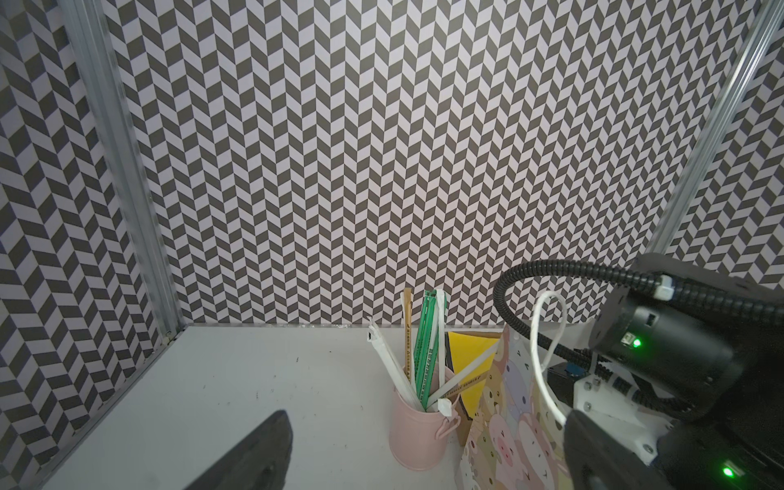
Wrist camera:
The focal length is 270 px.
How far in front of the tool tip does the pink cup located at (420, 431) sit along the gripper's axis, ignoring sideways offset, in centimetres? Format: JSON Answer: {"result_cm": 17.9}
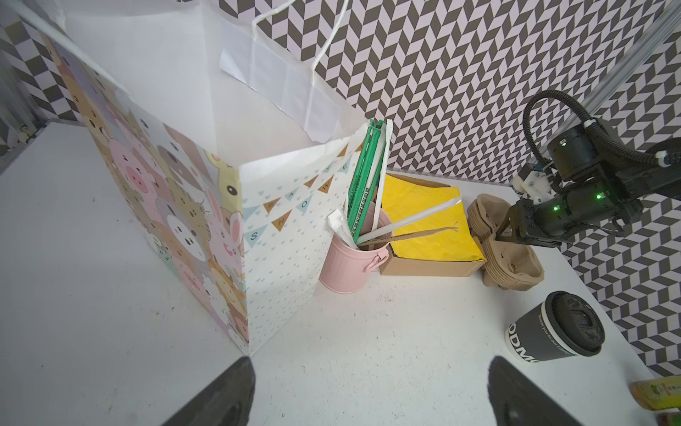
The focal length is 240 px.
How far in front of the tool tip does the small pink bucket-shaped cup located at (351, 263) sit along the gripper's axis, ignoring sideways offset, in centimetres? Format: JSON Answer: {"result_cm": 21.9}
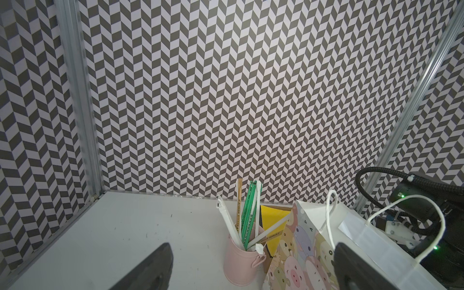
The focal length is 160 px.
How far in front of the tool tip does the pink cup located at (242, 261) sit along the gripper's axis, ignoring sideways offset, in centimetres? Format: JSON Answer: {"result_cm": 17.7}
